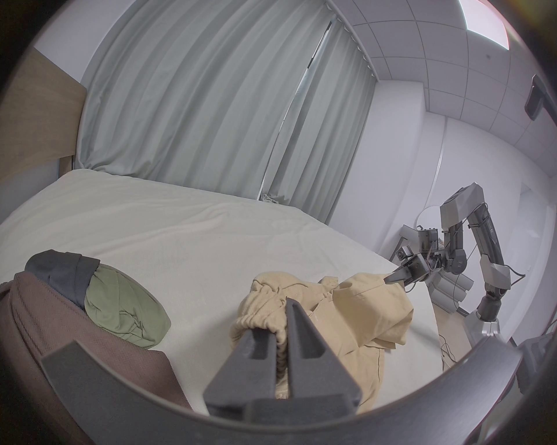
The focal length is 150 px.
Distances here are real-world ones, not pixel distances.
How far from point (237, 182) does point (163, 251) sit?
1005 mm

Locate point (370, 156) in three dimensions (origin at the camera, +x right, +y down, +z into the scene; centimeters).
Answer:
(134.6, -96.8, 188.6)

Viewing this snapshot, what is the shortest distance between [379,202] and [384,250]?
0.75m

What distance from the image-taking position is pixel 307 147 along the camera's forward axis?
142.6cm

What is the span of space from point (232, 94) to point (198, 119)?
0.993 feet

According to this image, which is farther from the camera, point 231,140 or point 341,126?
point 341,126

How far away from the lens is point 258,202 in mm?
1291

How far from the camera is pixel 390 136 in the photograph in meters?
1.68

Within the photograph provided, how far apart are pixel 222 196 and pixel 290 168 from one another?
74.3 centimetres

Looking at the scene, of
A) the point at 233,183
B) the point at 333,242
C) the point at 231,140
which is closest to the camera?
the point at 333,242

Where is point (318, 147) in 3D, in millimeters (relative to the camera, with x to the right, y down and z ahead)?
(450, -846, 1560)

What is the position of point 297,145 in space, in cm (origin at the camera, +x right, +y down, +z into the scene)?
(18.8, -73.8, 134.0)

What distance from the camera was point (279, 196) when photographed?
1536mm

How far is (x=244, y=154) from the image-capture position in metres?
1.13

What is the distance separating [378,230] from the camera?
191.6cm

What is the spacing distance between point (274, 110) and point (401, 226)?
2.30m

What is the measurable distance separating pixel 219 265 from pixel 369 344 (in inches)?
14.51

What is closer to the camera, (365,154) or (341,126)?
(341,126)

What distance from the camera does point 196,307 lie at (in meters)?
0.21

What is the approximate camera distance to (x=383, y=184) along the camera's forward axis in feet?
5.98

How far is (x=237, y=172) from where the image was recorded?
3.824 ft

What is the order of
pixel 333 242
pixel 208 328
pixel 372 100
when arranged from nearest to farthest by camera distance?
1. pixel 208 328
2. pixel 333 242
3. pixel 372 100
